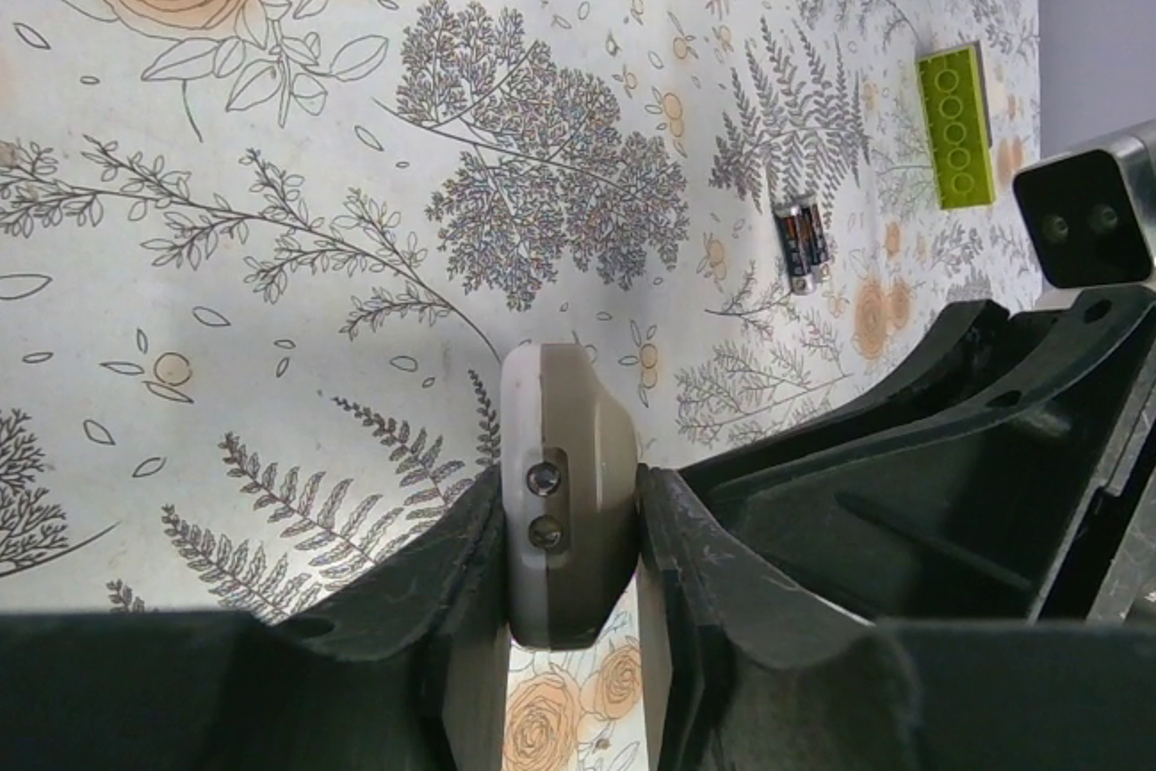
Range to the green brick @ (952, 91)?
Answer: 18.2 in
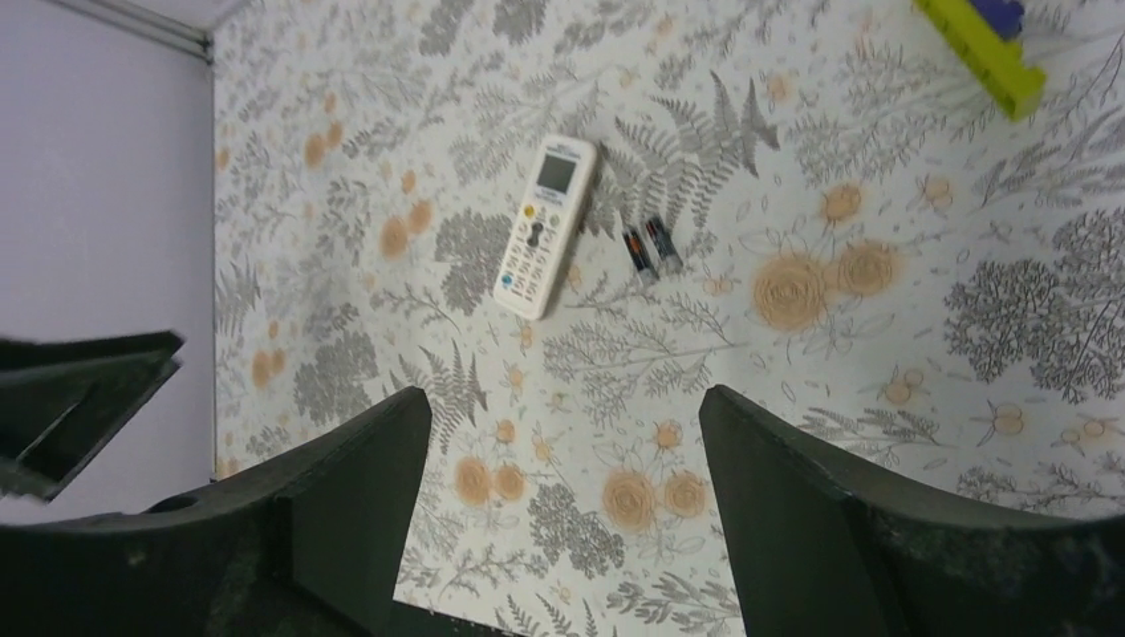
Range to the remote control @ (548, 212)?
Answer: 16.0 in
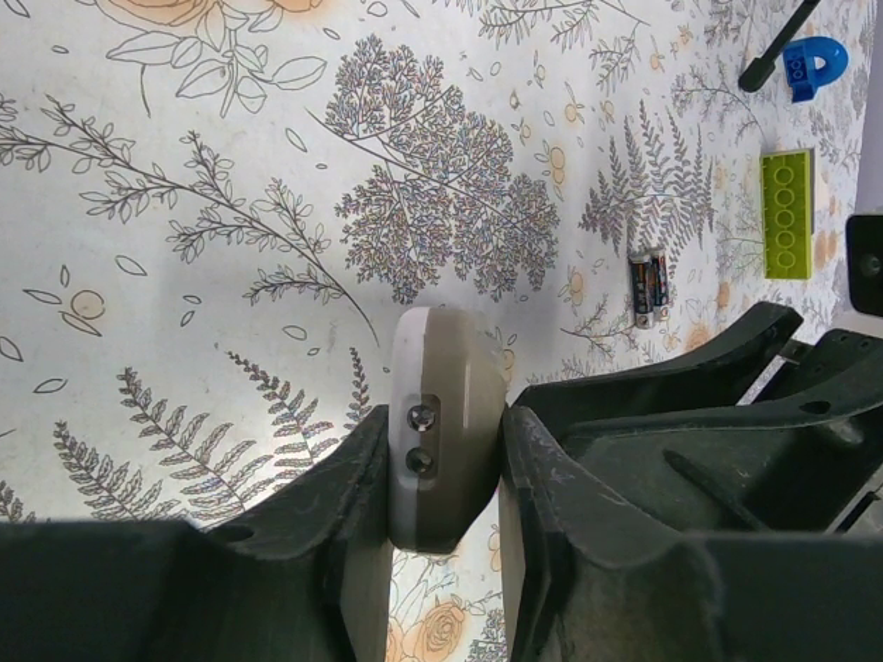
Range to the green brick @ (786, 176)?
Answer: 17.7 in
